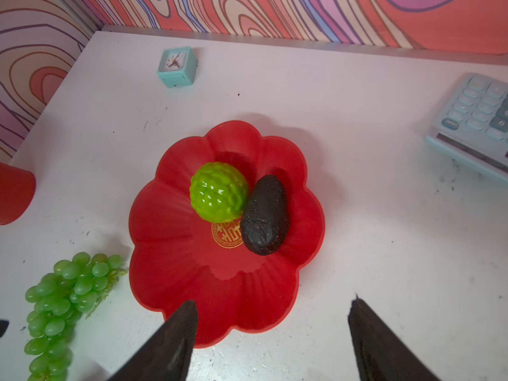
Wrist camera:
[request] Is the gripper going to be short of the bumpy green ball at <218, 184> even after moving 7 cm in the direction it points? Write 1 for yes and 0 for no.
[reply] 1
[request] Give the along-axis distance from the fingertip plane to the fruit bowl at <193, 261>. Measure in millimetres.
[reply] 166
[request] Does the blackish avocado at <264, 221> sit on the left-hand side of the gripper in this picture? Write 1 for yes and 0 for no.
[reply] 1
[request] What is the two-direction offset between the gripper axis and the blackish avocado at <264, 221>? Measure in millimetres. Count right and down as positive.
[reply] [-14, 51]
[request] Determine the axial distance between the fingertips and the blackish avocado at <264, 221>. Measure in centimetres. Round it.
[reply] 14
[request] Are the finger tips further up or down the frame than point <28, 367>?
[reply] up
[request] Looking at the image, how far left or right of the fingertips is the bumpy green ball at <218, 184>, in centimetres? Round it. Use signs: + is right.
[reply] -7
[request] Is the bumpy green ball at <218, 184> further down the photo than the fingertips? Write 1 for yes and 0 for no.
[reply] 0
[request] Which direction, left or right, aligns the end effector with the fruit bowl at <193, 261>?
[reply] left
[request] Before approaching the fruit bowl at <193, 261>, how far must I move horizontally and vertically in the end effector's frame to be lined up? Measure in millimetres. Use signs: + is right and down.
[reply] [-119, 132]
